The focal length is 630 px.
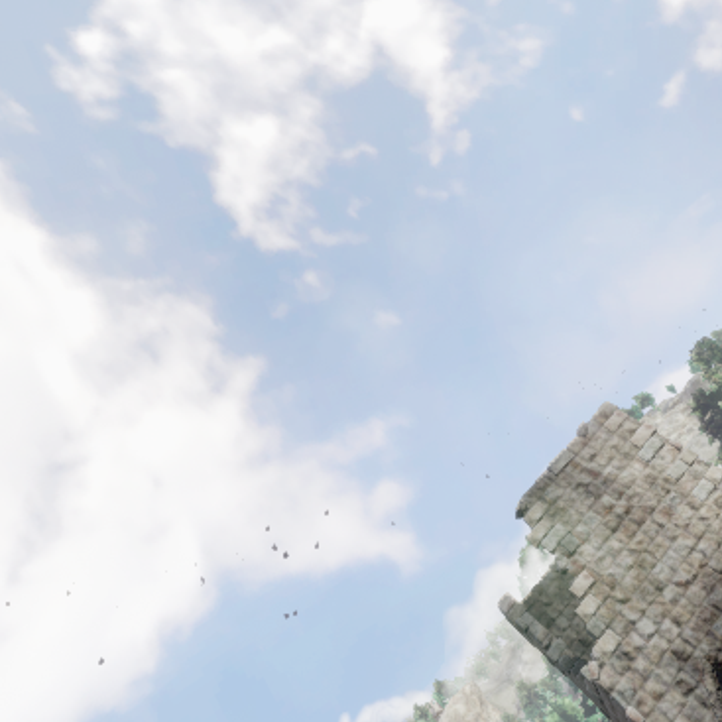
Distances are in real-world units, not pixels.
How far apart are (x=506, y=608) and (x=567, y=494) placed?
5053mm

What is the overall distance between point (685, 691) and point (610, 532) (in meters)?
3.72

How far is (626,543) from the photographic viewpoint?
15.2 metres

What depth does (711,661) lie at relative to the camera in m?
13.1

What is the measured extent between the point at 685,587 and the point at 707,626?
911 millimetres

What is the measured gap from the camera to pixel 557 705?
6729 centimetres

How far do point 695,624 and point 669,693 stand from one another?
1.57 m

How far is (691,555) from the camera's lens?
14.5m

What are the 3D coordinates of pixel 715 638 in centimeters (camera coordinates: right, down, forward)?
(797, 612, 1337)

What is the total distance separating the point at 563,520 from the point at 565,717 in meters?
62.9

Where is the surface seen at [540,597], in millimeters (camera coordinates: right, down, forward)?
(6148, 7720, 20699)

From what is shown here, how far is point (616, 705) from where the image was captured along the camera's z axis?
13.9 m

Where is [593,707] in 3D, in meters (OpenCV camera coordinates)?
(22.54, 32.40, 59.03)

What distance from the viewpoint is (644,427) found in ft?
54.6

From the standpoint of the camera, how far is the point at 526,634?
19.7m

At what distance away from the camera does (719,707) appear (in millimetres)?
12675

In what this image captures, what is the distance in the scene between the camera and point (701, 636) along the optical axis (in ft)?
44.3

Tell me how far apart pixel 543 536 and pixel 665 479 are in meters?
3.53
